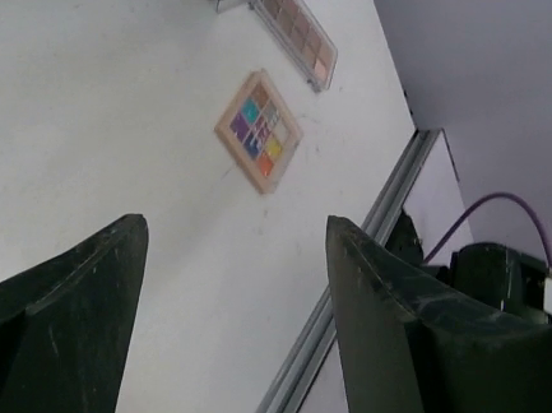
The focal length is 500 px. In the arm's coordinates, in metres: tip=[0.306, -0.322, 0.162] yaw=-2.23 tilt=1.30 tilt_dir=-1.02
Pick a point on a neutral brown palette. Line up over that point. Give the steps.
Neutral brown palette: at (300, 38)
Where the gripper would land: (4, 248)
Offset right in the picture: about 0.237 m
Offset up in the picture: about 0.203 m
Picture right, in the arm's axes = (cos(yaw), sin(yaw)) = (cos(-2.23), sin(-2.23)) = (-0.612, -0.790)
Picture up, in the arm's axes = (-sin(yaw), cos(yaw)) = (0.790, -0.612)
Move = offset right * picture right + offset up * picture up = 0.237 * (-0.612, -0.790) + 0.203 * (0.790, -0.612) = (0.015, -0.311) m
New position = tip + move = (0.306, -0.322) + (0.015, -0.311) = (0.321, -0.633) m
Distance to move = sqrt(0.015^2 + (-0.311)^2) = 0.311 m
Lined up to begin with (within 0.02 m)? 0.311 >= 0.02, so no
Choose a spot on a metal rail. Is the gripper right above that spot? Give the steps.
Metal rail: at (309, 358)
Where the gripper would land: (4, 248)
Offset right in the picture: about 0.266 m
Offset up in the picture: about -0.074 m
Picture right, in the arm's axes = (cos(yaw), sin(yaw)) = (cos(-2.23), sin(-2.23)) = (-0.612, -0.790)
Picture up, in the arm's axes = (-sin(yaw), cos(yaw)) = (0.790, -0.612)
Move = offset right * picture right + offset up * picture up = 0.266 * (-0.612, -0.790) + (-0.074) * (0.790, -0.612) = (-0.221, -0.165) m
New position = tip + move = (0.306, -0.322) + (-0.221, -0.165) = (0.085, -0.487) m
Distance to move = sqrt((-0.221)^2 + (-0.165)^2) = 0.276 m
Lined up (within 0.02 m)? 0.276 >= 0.02, so no
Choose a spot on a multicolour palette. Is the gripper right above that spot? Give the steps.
Multicolour palette: at (259, 130)
Where the gripper would land: (4, 248)
Offset right in the picture: about 0.185 m
Offset up in the picture: about 0.104 m
Picture right, in the arm's axes = (cos(yaw), sin(yaw)) = (cos(-2.23), sin(-2.23)) = (-0.612, -0.790)
Picture up, in the arm's axes = (-sin(yaw), cos(yaw)) = (0.790, -0.612)
Move = offset right * picture right + offset up * picture up = 0.185 * (-0.612, -0.790) + 0.104 * (0.790, -0.612) = (-0.031, -0.210) m
New position = tip + move = (0.306, -0.322) + (-0.031, -0.210) = (0.275, -0.532) m
Distance to move = sqrt((-0.031)^2 + (-0.210)^2) = 0.212 m
Lined up (within 0.02 m)? 0.212 >= 0.02, so no
